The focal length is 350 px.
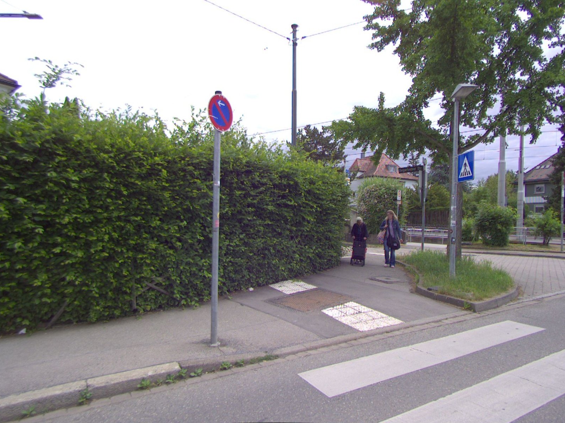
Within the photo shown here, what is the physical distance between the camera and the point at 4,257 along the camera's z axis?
4046 millimetres

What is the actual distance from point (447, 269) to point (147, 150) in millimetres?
6647

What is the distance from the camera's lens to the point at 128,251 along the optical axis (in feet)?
16.2

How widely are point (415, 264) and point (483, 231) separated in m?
12.1

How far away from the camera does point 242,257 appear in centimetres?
640

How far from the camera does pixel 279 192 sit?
7.27 metres

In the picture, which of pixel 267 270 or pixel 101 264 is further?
pixel 267 270

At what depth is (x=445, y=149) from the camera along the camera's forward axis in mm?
10243

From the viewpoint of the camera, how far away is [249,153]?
21.6 ft

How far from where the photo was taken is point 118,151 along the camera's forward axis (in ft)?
16.0

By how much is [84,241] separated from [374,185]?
18.3m

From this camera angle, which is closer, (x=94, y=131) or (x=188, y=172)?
(x=94, y=131)

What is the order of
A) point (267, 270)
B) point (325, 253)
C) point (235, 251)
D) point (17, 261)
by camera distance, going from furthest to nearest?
point (325, 253), point (267, 270), point (235, 251), point (17, 261)

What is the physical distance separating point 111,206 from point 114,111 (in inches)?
53.8

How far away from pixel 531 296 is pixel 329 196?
15.3 ft

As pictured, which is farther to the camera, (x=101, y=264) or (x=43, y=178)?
(x=101, y=264)

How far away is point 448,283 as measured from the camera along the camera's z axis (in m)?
6.68

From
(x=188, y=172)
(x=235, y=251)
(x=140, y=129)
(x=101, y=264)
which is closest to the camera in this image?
(x=101, y=264)

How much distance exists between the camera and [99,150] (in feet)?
16.2

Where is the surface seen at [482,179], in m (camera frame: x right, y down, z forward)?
(36.81, -5.63, 64.79)

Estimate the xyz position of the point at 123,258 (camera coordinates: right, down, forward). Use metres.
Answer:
(-2.25, 0.64, 4.87)

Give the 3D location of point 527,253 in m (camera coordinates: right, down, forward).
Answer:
(10.88, 1.80, 15.69)

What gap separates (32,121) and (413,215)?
43894 mm
